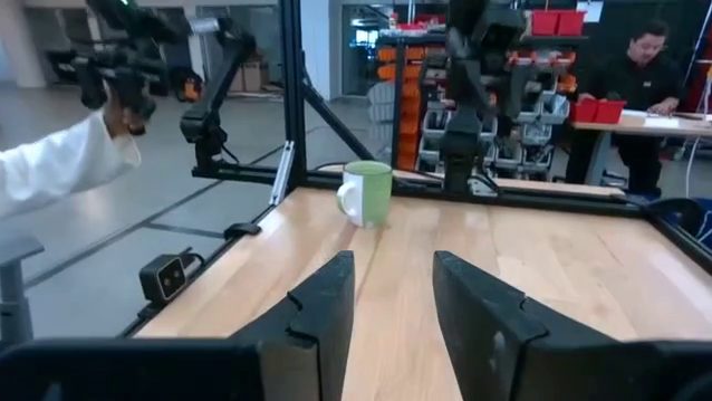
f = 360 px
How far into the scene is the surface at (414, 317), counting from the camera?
434 mm

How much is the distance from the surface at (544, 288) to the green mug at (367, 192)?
299 mm

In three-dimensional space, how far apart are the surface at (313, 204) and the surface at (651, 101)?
2383 mm

